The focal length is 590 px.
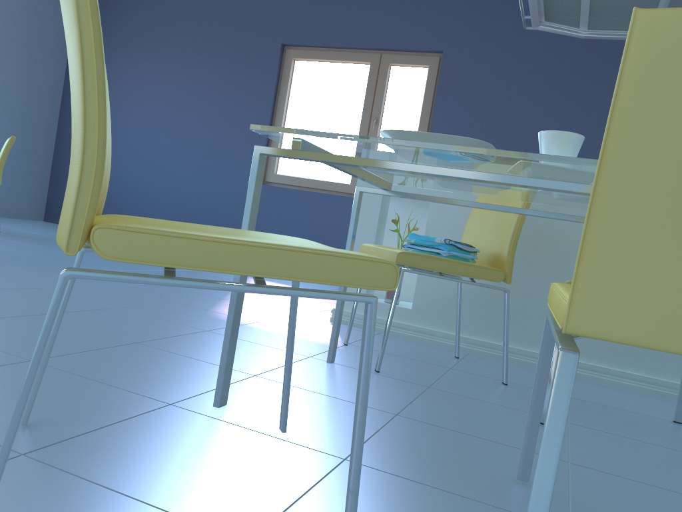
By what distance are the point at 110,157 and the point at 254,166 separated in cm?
32

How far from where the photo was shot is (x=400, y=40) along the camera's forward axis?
16.0 feet

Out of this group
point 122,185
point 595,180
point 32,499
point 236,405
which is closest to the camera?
point 595,180

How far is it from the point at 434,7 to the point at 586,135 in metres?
1.60

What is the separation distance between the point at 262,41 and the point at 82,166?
505 centimetres

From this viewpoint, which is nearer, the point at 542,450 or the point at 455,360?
the point at 542,450

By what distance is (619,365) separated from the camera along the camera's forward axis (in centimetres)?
225

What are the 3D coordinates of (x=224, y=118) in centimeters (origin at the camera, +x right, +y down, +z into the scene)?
(-108, -127, 547)

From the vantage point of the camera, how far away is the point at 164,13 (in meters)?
5.74

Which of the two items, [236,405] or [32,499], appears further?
[236,405]

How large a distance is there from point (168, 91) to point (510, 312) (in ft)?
14.6

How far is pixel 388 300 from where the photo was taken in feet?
8.53

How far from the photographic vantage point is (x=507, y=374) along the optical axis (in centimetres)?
193

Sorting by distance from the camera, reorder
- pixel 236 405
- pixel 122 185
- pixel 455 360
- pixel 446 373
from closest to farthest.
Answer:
1. pixel 236 405
2. pixel 446 373
3. pixel 455 360
4. pixel 122 185

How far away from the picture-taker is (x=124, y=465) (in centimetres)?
91

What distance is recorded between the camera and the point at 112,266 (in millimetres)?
3364

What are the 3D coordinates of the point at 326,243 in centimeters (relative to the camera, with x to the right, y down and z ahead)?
(-12, -11, 508)

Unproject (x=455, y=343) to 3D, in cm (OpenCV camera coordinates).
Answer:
(44, 34, 228)

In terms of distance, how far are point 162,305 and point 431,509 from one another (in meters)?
1.69

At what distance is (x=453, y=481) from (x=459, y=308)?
1.24 m

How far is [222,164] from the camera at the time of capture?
17.9ft

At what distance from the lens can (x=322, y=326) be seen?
2504 mm

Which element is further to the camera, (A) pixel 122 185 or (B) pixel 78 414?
(A) pixel 122 185
